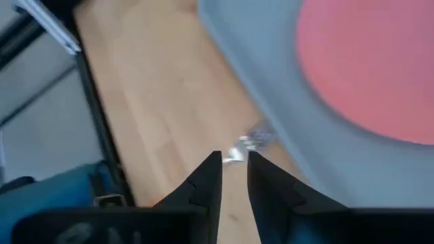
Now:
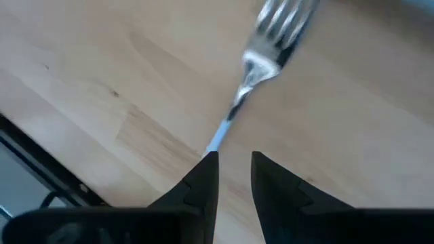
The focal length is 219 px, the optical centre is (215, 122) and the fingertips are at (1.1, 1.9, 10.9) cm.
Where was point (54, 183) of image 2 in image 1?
[107, 153]
